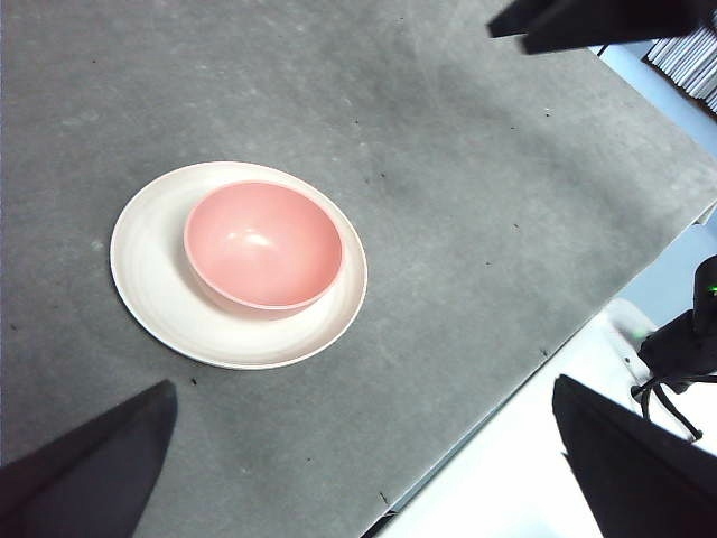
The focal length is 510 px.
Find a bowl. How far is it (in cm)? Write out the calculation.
Position in the image: (263, 244)
Edges: (185, 244), (341, 244)
Size in the image = 341 - 185 = 156 px
Physical size ~ 12.5 cm
Distance from the camera = focal length * physical size / size in the image = 510 * 12.5 / 156 = 40.9 cm
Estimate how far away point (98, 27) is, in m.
0.542
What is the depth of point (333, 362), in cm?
41.3
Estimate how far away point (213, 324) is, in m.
0.392
